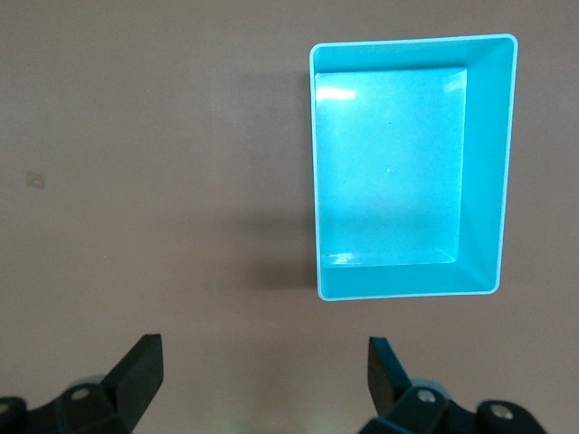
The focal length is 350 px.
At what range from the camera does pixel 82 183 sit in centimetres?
53.8

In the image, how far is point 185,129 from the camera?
0.521 meters

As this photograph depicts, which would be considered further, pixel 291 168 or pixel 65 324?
pixel 65 324

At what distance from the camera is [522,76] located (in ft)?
1.640

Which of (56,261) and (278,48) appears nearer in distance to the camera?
(278,48)

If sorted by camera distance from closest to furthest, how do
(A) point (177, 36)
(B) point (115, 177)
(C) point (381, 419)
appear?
(C) point (381, 419) < (A) point (177, 36) < (B) point (115, 177)

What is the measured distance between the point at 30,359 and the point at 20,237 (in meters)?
0.218

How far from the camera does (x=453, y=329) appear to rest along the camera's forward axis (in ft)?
1.895

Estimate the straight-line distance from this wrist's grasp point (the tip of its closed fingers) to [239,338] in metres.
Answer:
0.452

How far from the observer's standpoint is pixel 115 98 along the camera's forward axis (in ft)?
1.683

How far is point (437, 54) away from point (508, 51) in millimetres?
79

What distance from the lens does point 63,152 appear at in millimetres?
529

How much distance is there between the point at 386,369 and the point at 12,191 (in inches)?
25.10

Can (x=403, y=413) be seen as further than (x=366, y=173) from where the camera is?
No

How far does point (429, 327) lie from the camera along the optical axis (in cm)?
57.8

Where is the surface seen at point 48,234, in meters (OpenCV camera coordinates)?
(-0.389, 0.026, 0.555)

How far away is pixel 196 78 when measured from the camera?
50.7cm

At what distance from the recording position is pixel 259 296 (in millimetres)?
571

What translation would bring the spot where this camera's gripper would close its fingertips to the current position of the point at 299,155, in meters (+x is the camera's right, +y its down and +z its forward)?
(0.023, -0.155, 0.363)

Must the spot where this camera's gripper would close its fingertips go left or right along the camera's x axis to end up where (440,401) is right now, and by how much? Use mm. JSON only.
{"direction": "right", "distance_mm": 54}

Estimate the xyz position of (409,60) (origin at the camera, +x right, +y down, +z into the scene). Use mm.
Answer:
(157, -211, 464)

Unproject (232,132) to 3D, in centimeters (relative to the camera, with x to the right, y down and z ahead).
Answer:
(-8.8, -12.8, 52.2)

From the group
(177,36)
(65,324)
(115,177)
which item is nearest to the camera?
(177,36)

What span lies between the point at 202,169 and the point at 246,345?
0.987 ft

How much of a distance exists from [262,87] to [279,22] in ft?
0.300

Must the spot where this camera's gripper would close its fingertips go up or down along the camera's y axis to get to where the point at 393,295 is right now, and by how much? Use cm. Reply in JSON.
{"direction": "down", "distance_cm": 4.3}

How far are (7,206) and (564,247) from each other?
881mm
